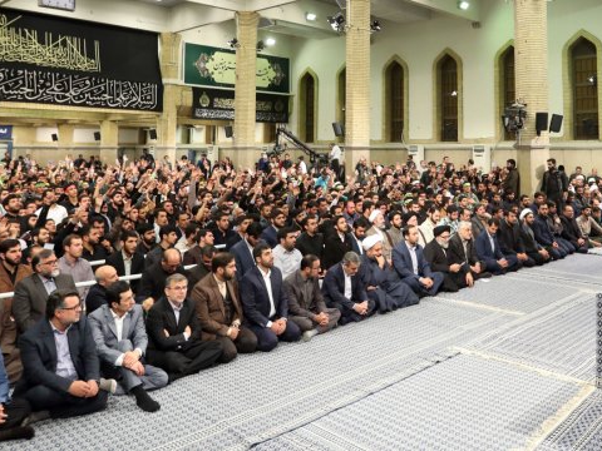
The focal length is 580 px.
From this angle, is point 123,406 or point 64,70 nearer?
point 123,406

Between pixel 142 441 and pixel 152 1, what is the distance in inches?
674

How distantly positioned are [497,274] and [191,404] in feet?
14.2

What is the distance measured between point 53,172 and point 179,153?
10.6 metres

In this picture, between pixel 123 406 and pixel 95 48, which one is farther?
pixel 95 48

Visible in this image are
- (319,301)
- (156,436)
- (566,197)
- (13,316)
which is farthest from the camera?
(566,197)

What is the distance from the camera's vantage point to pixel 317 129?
21.2 metres

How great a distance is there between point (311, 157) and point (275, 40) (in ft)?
18.3

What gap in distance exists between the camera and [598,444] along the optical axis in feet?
8.27

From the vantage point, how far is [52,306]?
11.1 ft

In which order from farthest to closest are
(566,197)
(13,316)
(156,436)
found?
(566,197)
(13,316)
(156,436)

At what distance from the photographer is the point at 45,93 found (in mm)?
15865

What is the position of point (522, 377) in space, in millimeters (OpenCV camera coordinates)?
(1353, 931, 3399)

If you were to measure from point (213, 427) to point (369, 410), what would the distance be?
31.9 inches

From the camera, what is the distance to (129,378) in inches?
138

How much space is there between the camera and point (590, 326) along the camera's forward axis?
4.37 meters

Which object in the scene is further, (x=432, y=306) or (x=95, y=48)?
(x=95, y=48)

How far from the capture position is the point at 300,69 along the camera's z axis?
2156 centimetres

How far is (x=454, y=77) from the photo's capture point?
1720 centimetres

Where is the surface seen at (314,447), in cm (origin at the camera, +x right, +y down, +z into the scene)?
(7, 105, 276)

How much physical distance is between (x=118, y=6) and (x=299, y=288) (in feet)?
50.1

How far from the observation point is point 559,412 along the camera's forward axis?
114 inches

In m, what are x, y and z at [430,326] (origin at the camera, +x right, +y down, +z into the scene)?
(1.08, 0.83, 4.68)
